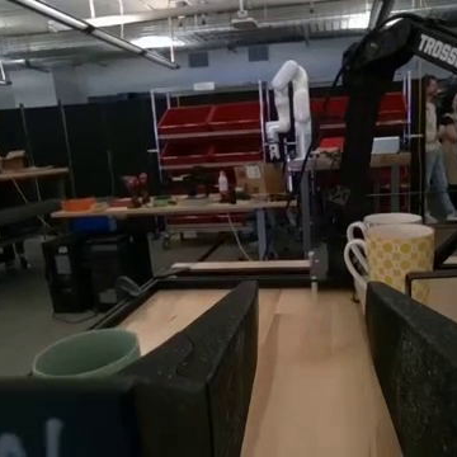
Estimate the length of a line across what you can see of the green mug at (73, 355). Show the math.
True span ≈ 9.5 cm
Endpoints: (35, 359), (138, 350)
Span in the image = √((138 - 35)² + (359 - 350)²) = 103 px
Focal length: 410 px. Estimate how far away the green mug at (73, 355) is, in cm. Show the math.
Depth = focal length · true span / span in the image = 410 · 9.5 / 103 = 37.8 cm
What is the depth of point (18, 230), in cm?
349.0
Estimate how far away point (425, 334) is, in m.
0.07
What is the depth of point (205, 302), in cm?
73.1
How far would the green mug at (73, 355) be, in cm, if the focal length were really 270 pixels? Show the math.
Depth = focal length · true span / span in the image = 270 · 9.5 / 103 = 24.9 cm
